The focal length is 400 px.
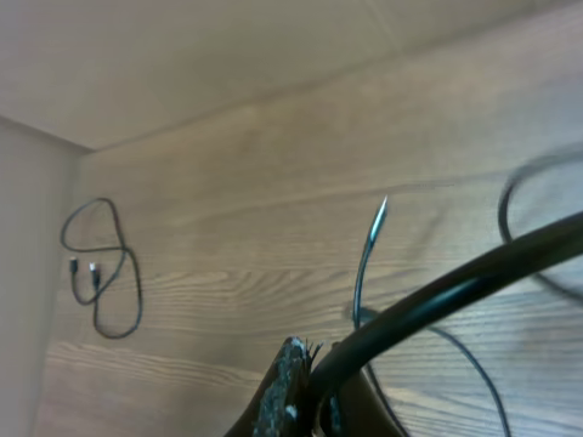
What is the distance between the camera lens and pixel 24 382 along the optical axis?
77.7cm

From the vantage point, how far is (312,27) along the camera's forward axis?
1.435 feet

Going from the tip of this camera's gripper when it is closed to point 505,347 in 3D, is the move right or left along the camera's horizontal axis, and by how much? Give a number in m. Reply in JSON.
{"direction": "right", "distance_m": 0.184}

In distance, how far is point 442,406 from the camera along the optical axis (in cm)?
35.8

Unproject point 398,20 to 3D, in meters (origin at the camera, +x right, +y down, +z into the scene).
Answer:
(0.116, -0.213, 0.411)

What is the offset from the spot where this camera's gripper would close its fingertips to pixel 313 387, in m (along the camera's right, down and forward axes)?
(-0.004, -0.004, -0.023)

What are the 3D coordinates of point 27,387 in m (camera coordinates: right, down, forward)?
(-0.492, 0.318, 0.780)

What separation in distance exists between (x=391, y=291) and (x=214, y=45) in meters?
0.358

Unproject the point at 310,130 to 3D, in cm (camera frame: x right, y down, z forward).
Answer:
(2.6, -11.7, 52.2)

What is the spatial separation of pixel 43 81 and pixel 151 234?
27.3cm

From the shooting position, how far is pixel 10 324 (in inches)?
30.44

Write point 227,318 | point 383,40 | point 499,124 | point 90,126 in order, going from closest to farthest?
point 499,124 → point 383,40 → point 227,318 → point 90,126

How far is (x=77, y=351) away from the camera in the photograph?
739 mm

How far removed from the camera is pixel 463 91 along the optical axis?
40.7 centimetres

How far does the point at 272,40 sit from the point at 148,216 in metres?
0.379

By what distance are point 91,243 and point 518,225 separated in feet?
2.413

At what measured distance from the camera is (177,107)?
644 millimetres

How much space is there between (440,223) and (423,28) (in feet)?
0.709

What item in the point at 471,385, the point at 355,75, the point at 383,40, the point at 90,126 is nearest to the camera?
the point at 471,385

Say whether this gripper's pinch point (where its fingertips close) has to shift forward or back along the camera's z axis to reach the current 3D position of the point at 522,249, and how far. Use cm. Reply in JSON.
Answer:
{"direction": "back", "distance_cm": 3.7}

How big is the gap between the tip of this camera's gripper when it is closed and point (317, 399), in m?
0.027

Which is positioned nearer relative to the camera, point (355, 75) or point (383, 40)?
point (383, 40)

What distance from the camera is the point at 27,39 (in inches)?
20.17

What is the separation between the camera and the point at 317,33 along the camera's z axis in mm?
445

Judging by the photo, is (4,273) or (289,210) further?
(4,273)

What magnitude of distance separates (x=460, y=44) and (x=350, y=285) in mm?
296

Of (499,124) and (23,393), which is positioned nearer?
(499,124)
